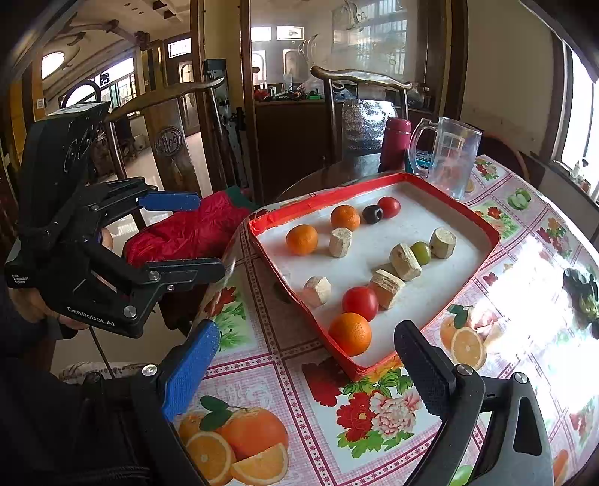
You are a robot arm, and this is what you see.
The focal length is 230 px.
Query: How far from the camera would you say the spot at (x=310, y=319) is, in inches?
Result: 7.0
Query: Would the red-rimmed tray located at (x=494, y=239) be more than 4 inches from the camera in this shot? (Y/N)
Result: Y
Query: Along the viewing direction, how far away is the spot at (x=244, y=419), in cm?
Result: 13.9
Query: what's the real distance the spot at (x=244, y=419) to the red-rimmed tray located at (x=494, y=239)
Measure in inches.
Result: 14.9
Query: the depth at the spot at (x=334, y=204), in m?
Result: 0.323
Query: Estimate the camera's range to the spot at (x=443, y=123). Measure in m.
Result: 0.283
